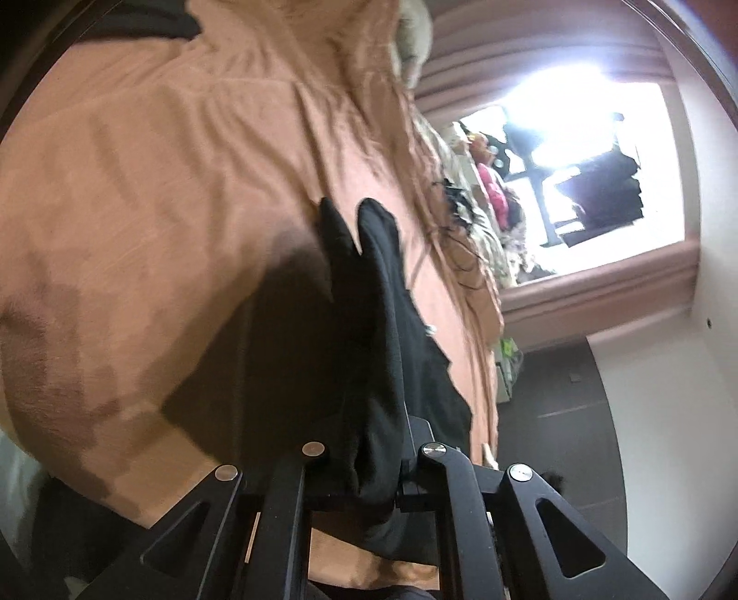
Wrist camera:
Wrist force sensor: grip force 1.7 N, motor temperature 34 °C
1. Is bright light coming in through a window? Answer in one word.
Yes
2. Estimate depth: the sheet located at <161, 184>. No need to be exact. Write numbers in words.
six inches
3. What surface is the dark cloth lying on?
A bed with an orange sheet
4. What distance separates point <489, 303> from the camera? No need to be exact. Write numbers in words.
forty inches
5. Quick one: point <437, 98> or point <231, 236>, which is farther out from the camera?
point <437, 98>
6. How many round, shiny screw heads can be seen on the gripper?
There are four round, shiny screw heads on the gripper.
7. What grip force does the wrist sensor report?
1.7 N
